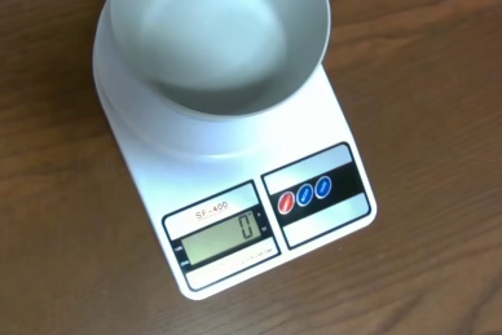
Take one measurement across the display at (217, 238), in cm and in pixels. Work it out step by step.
Actual size ≈ 5.0 cm
Edge pixels: (187, 252), (255, 223)
Size in pixels = √((255 − 187)² + (252 − 223)²) = 74 px
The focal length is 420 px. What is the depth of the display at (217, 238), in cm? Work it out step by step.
Distance from the camera = focal length × actual size / size in pixels = 420 × 5.0 / 74 = 28.4 cm
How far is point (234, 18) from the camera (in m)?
0.270
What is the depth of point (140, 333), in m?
0.292
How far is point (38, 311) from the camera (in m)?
0.285
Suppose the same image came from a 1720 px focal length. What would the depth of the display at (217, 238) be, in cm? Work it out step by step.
Distance from the camera = focal length × actual size / size in pixels = 1720 × 5.0 / 74 = 116.2 cm
